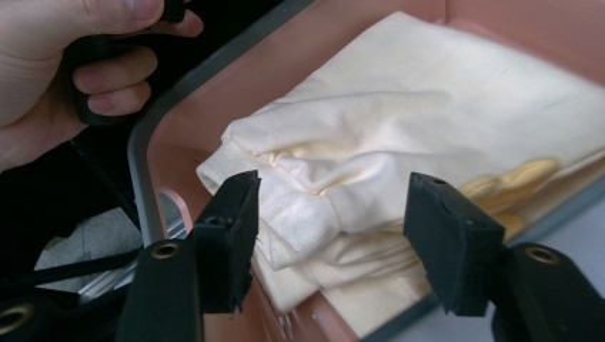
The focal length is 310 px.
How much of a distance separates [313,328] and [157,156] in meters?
0.148

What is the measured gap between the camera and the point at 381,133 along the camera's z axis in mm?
186

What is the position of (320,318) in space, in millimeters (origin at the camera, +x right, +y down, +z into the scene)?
(11, 86, 181)

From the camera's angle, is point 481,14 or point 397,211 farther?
point 481,14

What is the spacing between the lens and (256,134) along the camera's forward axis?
183 millimetres

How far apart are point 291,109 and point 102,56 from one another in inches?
4.49

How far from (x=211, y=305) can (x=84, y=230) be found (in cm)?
142.4

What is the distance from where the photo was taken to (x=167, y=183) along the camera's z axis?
0.661 feet

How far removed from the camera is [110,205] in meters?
1.104

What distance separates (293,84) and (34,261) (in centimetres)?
137.5

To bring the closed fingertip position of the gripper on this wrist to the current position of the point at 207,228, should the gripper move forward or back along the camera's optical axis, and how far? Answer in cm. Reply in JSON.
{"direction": "back", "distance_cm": 4.2}

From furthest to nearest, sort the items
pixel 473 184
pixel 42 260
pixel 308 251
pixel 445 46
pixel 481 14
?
pixel 42 260, pixel 481 14, pixel 445 46, pixel 308 251, pixel 473 184

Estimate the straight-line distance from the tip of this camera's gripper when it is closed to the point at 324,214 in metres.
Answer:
0.038

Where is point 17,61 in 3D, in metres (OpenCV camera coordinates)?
(-0.133, -0.052, 0.145)

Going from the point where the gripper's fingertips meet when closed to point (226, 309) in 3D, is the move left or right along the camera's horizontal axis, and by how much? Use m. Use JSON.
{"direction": "left", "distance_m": 0.027}

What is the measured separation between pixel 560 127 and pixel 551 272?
4.78 inches

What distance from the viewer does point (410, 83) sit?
0.668ft

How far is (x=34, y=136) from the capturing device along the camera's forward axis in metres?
0.182

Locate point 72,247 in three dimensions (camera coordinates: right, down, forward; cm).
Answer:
(-91.2, 30.0, 122.2)

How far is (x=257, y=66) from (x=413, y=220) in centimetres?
17.2

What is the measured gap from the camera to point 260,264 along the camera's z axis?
18.1cm

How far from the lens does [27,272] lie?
39.70 inches

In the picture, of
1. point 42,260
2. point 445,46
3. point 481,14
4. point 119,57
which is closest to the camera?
point 119,57

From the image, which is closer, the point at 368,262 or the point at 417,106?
the point at 368,262

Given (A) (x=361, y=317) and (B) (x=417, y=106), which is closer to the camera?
(A) (x=361, y=317)

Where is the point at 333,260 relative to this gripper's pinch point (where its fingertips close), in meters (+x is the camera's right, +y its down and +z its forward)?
(0.007, 0.036, 0.042)

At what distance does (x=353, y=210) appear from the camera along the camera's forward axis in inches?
5.56
